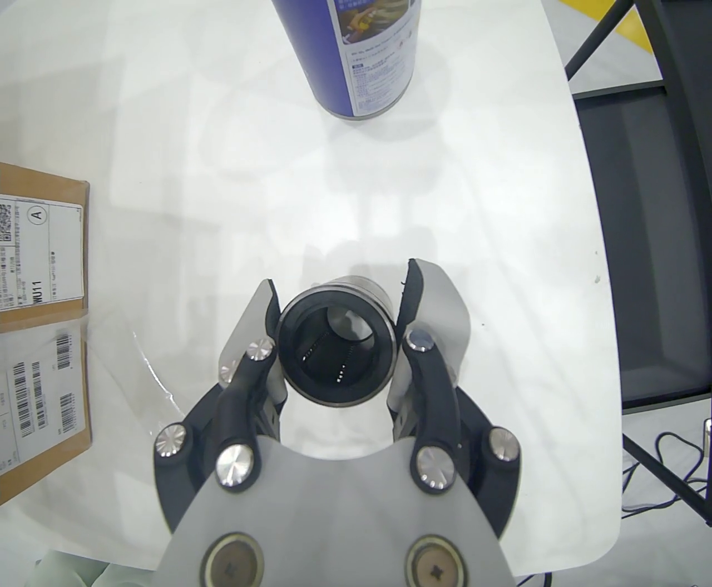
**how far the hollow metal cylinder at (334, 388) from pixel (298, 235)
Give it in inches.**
4.2 in

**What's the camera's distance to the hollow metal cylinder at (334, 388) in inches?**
4.2 in

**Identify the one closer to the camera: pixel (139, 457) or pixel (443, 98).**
Pixel (443, 98)

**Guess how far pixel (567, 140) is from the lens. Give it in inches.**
5.7 in

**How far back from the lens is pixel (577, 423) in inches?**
6.1 in

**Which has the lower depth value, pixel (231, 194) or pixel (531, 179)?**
Pixel (531, 179)

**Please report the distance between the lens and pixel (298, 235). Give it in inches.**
6.9 in

